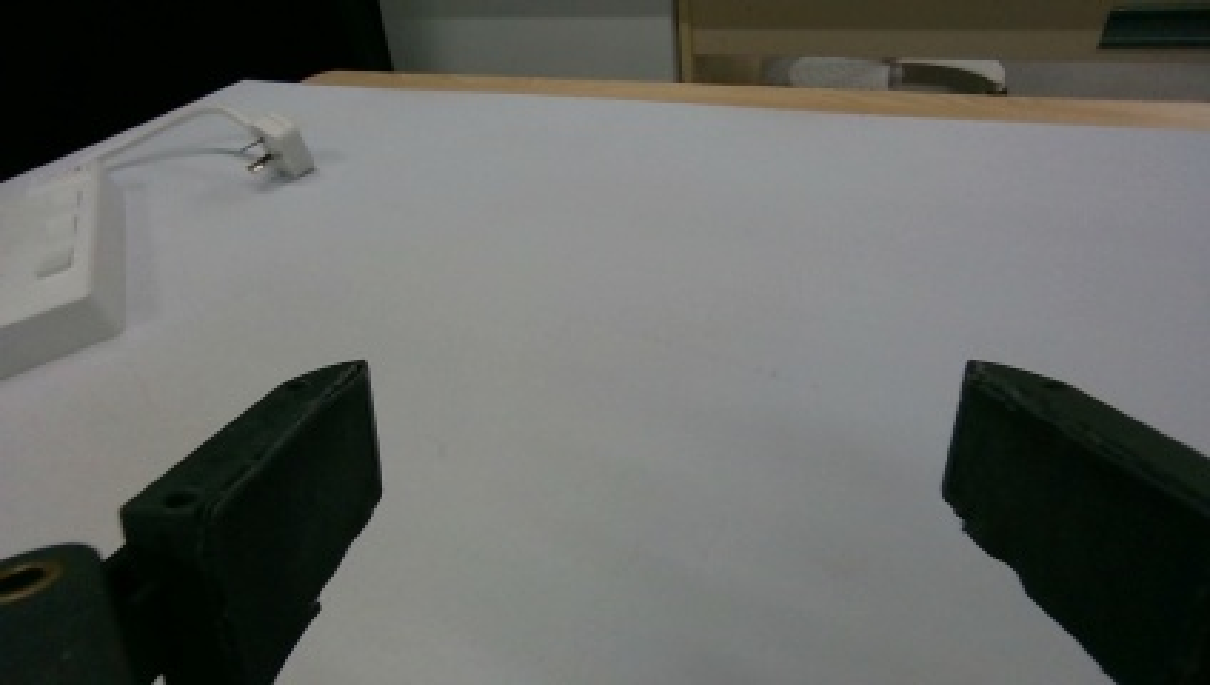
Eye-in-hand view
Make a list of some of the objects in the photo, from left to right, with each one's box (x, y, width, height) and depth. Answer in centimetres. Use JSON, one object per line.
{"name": "white power strip", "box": [0, 163, 126, 214], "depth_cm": 32.8}
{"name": "white power plug", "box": [251, 114, 63, 63], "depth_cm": 40.1}

